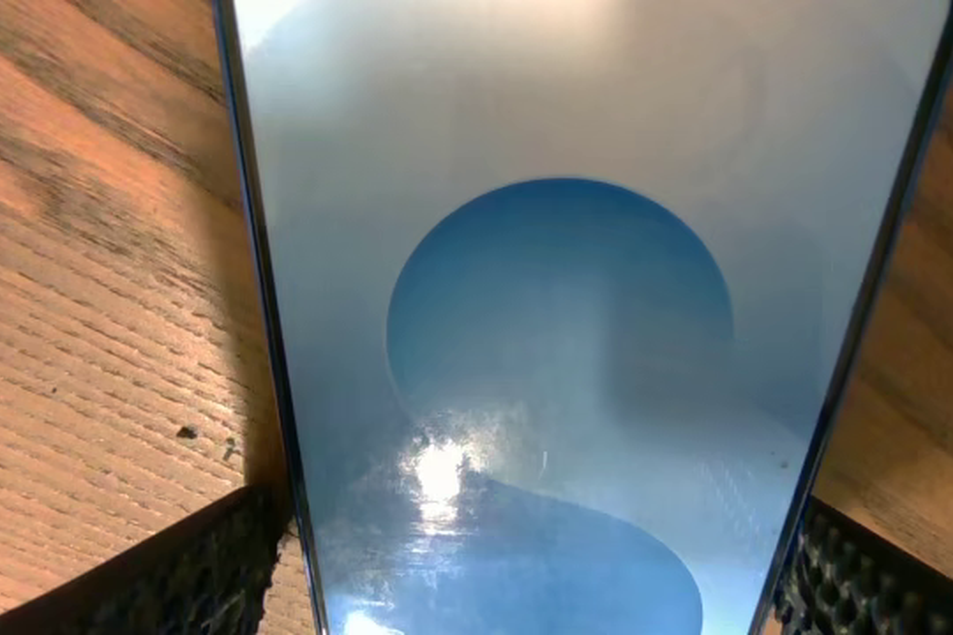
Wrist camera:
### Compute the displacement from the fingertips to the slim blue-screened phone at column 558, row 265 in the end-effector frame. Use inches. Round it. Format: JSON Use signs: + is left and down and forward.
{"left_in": 0, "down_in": -2, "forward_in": 0}

